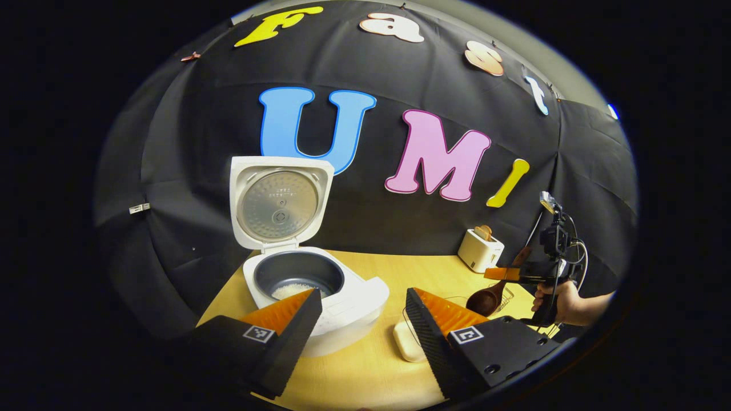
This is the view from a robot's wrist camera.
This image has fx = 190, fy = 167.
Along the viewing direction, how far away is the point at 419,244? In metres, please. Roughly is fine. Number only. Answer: 0.74
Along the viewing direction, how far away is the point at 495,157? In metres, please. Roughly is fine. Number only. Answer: 0.56
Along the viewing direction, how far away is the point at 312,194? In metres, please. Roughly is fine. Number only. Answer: 0.44
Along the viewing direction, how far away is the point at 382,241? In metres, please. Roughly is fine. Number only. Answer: 0.71
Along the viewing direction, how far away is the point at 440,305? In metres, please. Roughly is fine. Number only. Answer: 0.11
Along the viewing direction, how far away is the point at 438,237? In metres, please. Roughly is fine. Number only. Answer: 0.74
